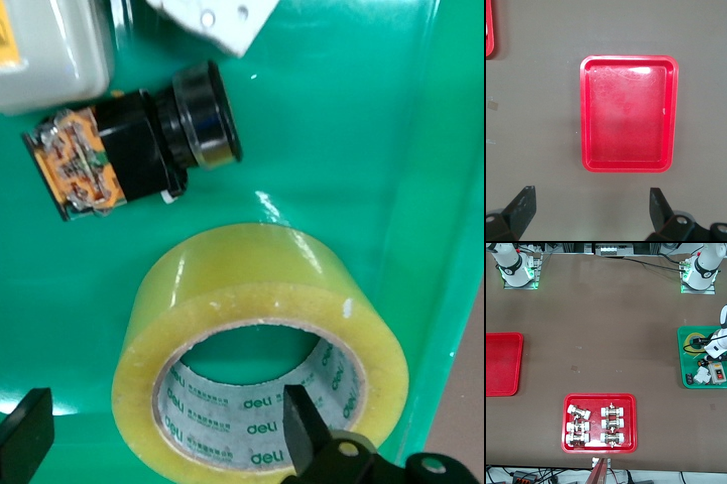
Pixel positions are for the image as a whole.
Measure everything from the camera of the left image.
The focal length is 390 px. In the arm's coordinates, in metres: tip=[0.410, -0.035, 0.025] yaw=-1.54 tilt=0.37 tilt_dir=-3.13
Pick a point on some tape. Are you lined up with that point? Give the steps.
Tape: pixel (258, 353)
Where the gripper would land: (170, 393)
Error right in the image ~ 0.042 m
Error up in the image ~ -0.007 m (as if seen from straight overhead; perspective puts the point's pixel above the landing spot)
Image right, in the arm's axes = (cos(yaw), sin(yaw)) = (cos(-1.54), sin(-1.54)) = (0.031, -1.000)
Image up, in the arm's axes = (-sin(yaw), cos(yaw)) = (1.000, 0.031)
Move = error right * image right + error up * image up = 0.042 * (0.031, -1.000) + (-0.007) * (1.000, 0.031) = (-0.006, -0.042) m
Goal = tip + move = (0.410, -0.035) + (-0.006, -0.042) = (0.404, -0.077) m
Distance to move = sqrt((-0.006)**2 + (-0.042)**2) = 0.042 m
Lined up (within 0.02 m)? 0.042 >= 0.02, so no
